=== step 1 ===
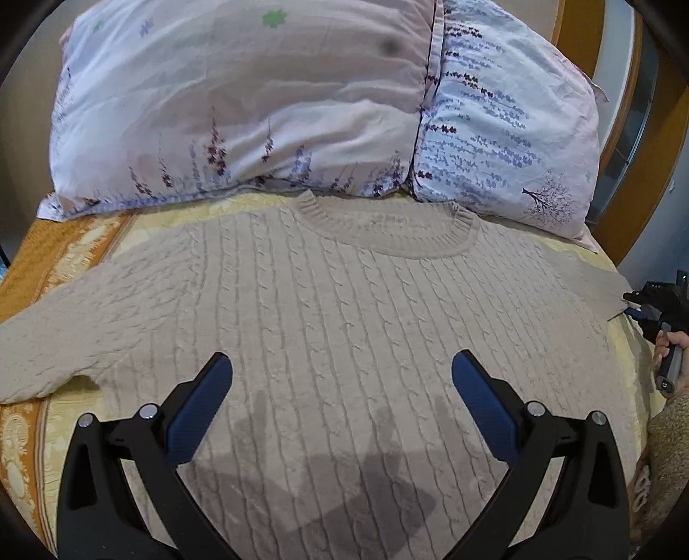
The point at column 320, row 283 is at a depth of 202 mm.
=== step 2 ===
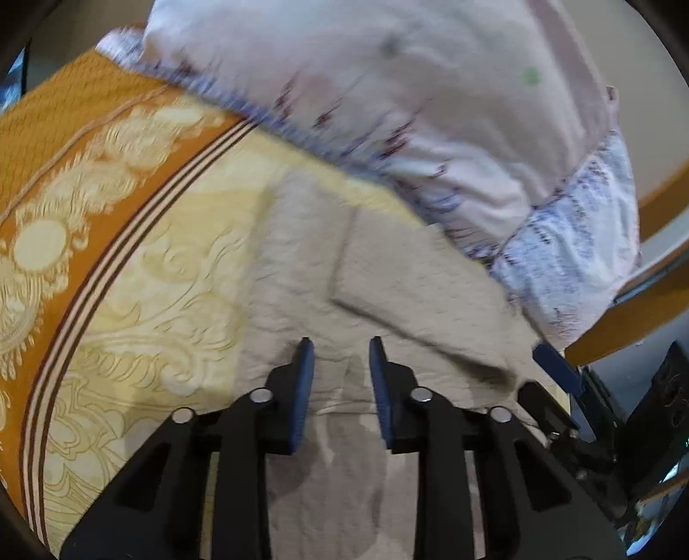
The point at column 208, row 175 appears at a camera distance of 150 mm.
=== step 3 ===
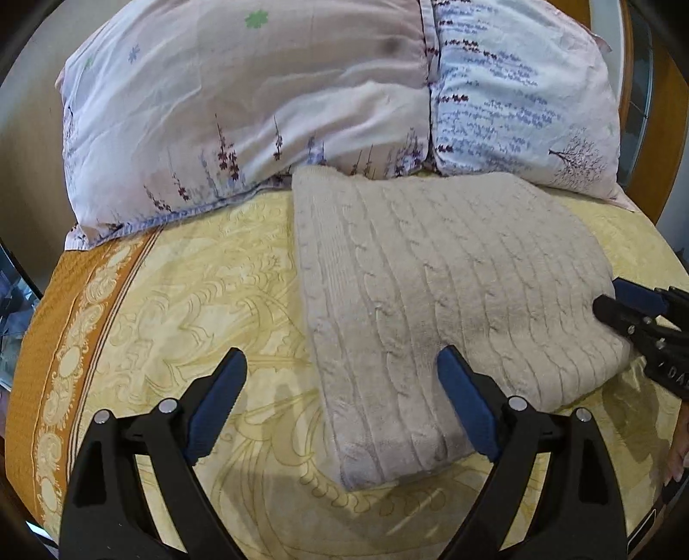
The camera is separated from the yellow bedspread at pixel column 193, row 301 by 186 mm.
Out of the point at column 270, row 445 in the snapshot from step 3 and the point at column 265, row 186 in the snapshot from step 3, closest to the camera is the point at column 270, row 445 in the snapshot from step 3.
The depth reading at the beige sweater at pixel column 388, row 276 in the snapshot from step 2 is 192 mm.
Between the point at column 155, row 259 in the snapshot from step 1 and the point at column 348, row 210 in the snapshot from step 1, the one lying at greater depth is the point at column 348, row 210 in the snapshot from step 1.
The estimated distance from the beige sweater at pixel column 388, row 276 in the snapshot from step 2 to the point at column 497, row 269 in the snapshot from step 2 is 229 mm.
